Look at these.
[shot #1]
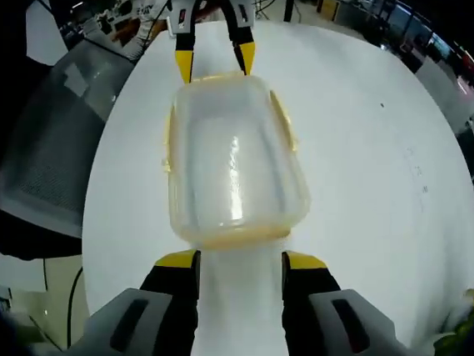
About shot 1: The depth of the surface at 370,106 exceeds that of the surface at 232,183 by 0.063 m.
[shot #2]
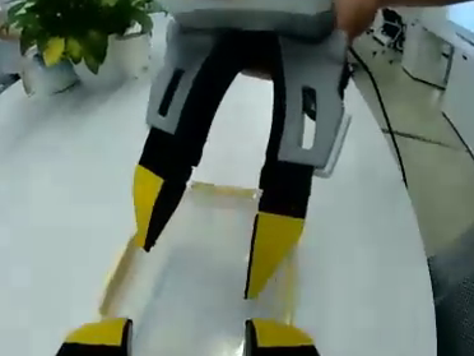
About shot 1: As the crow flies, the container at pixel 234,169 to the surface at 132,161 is 0.151 m.
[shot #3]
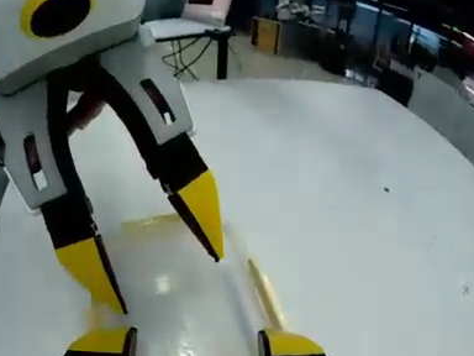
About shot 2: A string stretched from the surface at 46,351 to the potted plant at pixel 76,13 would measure 0.546 m.
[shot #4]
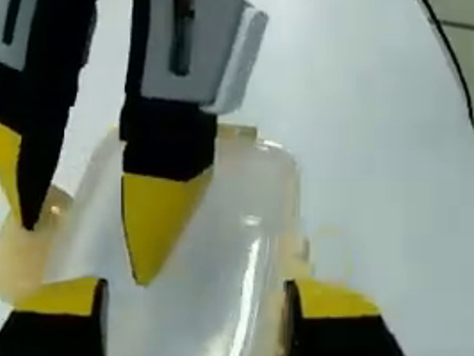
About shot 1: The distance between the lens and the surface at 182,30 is 0.137 m.
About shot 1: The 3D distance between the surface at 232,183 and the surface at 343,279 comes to 0.182 m.
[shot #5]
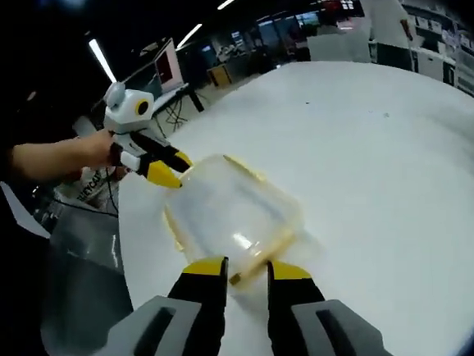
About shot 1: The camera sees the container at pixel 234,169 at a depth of 0.214 m.
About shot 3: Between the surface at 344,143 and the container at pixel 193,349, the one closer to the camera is the container at pixel 193,349.
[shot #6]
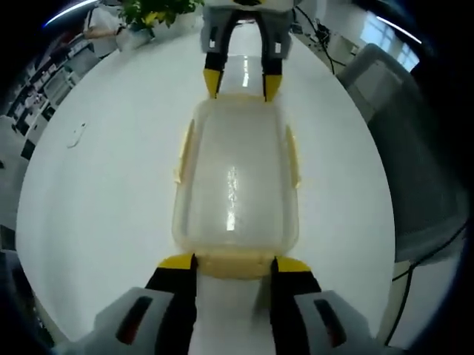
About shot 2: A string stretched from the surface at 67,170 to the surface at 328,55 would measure 0.370 m.
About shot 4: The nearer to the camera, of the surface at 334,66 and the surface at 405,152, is the surface at 405,152.
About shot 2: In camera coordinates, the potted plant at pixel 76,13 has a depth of 0.379 m.
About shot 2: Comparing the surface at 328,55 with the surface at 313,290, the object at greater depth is the surface at 313,290.
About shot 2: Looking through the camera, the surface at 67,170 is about 0.338 m away.
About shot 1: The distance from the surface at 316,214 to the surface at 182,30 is 0.264 m.
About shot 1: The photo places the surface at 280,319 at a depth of 0.144 m.
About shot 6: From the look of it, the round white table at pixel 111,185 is 0.154 m from the camera.
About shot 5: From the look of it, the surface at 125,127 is 0.214 m from the camera.
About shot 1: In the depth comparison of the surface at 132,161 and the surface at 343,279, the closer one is the surface at 343,279.
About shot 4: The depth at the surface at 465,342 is 0.193 m.
